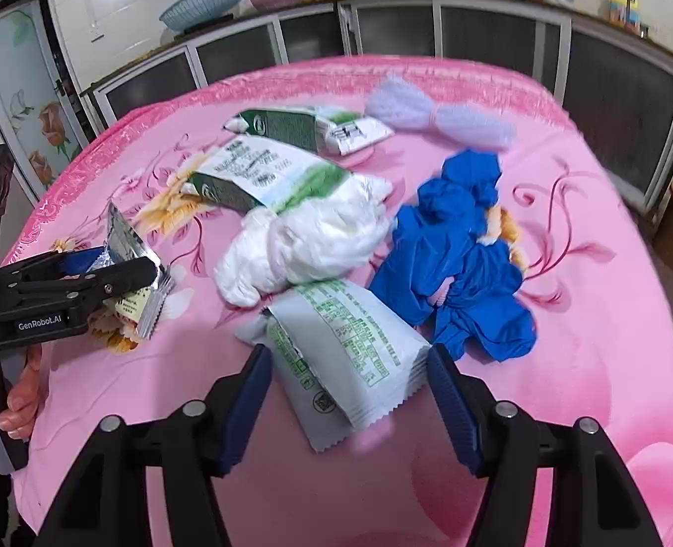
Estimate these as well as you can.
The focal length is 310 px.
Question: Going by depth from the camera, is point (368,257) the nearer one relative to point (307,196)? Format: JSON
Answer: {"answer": true}

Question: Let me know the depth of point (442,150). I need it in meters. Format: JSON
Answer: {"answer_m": 0.237}

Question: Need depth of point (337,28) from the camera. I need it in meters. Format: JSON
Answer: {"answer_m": 1.380}

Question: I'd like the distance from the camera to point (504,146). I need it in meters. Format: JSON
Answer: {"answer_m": 0.213}

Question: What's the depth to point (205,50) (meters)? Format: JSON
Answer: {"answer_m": 1.078}

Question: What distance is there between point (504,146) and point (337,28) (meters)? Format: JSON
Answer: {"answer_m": 1.786}

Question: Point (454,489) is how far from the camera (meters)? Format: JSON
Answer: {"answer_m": 0.090}

